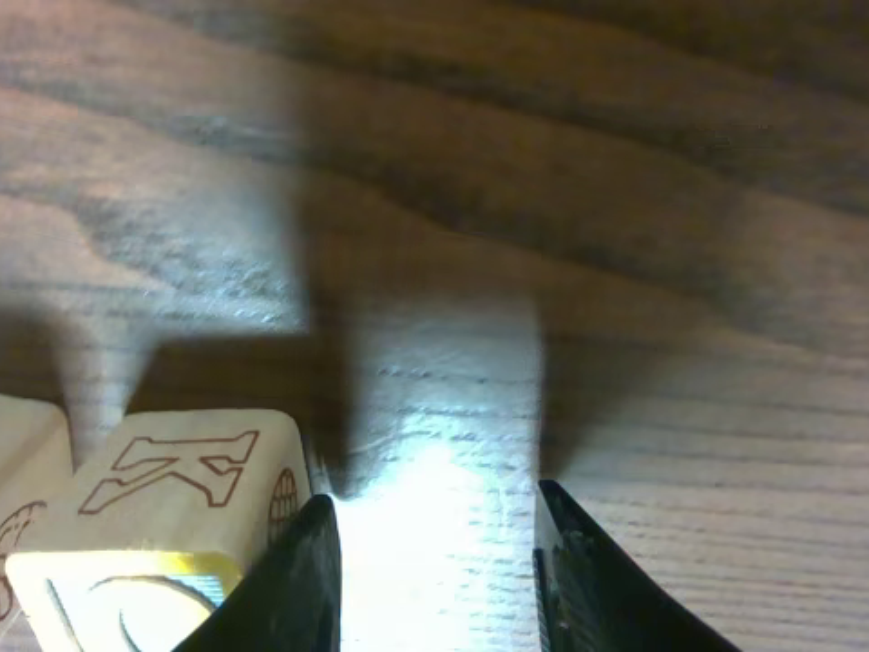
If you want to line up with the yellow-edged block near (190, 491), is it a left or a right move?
left
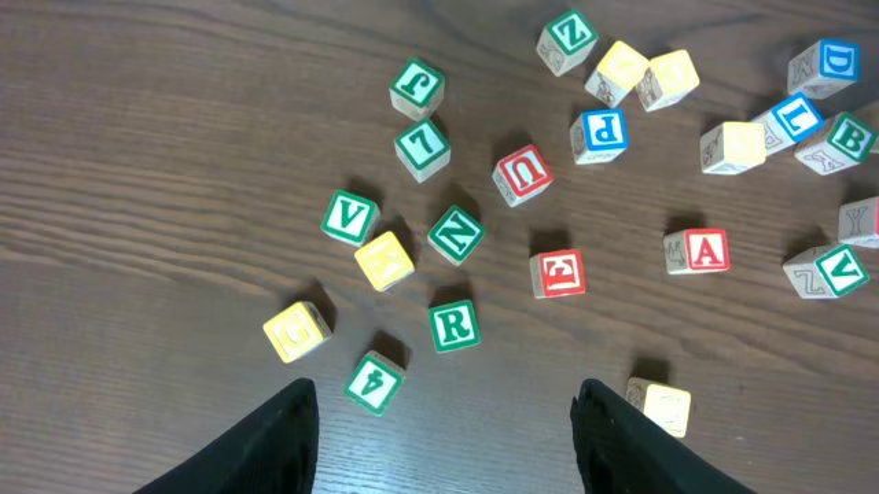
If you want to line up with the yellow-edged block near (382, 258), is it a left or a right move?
left
